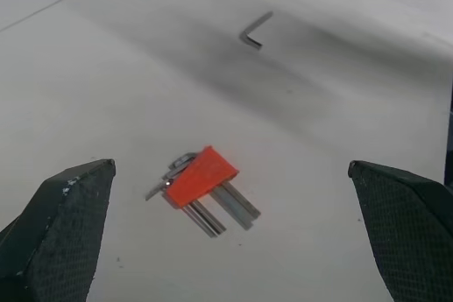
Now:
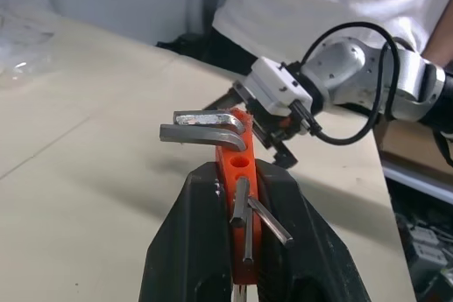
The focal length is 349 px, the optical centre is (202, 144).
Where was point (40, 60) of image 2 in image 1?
out of view
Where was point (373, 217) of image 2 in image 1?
[429, 67]
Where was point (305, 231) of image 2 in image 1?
on the gripper
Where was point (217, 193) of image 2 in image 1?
on the gripper
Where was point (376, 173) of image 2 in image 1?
[447, 34]
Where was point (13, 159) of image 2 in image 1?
out of view
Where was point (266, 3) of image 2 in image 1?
out of view
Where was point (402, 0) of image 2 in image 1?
out of view
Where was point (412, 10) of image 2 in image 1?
out of view
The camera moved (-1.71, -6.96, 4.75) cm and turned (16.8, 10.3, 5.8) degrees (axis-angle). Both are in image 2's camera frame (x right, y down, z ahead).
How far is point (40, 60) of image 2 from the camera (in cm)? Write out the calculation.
Match in image 1: out of view, so can't triangulate
Depth by eye ≈ 51.2 cm
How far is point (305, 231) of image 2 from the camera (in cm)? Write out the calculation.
Match in image 1: it moves with the camera, so can't triangulate
Depth by eye ≈ 6.6 cm
